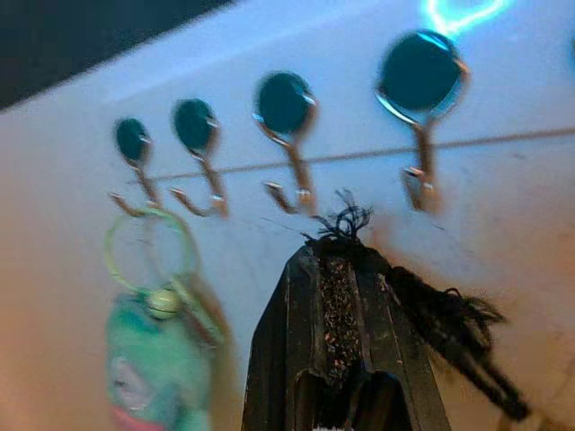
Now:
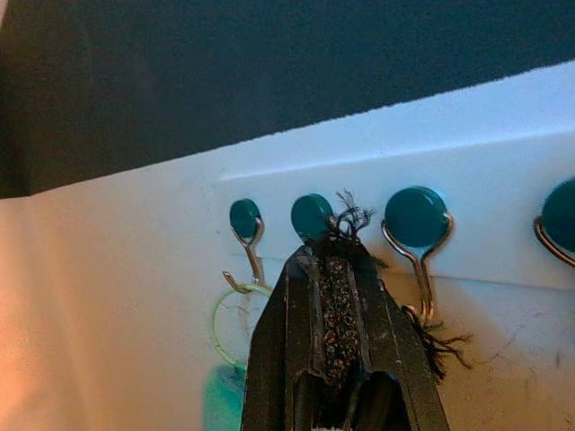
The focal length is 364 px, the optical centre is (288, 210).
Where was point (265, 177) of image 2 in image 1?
[144, 90]
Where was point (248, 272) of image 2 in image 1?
[142, 196]
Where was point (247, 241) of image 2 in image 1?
[137, 164]
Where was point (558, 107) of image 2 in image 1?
out of view
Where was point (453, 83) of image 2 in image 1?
out of view
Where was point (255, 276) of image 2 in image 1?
[151, 199]
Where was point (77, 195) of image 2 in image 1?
out of view
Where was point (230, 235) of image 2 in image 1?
[118, 162]
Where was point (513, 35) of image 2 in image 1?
out of view
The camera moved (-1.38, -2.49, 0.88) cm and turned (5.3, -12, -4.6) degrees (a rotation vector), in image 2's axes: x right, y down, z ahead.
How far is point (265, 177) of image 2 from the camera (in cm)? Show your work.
Same point in image 1: (144, 90)
Lens distortion: small
With the camera's turn undone = (144, 90) rotated by (-5.3, 12, 4.6) degrees = (237, 124)
Shift in y = 124 - 177 = -53 px
Pixels from centre = 124 - 210 = -86 px
Depth = (focal length * move down - pixels from centre * move ahead) / shift = (364 * (-2.49) - (-86) * 0.88) / (-53) = (-906.36 - (-75.68)) / (-53) = -830.68 / (-53) = 15.7 cm
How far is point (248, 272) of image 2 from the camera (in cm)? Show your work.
Same point in image 1: (142, 196)
Lens distortion: small
With the camera's turn undone = (142, 196) rotated by (-5.3, 12, 4.6) degrees = (225, 222)
Shift in y = 222 - 272 = -50 px
Pixels from centre = 222 - 210 = 12 px
Depth = (focal length * move down - pixels from centre * move ahead) / shift = (364 * (-2.49) - 12 * 0.88) / (-50) = (-906.36 - 10.56) / (-50) = -916.92 / (-50) = 18.3 cm
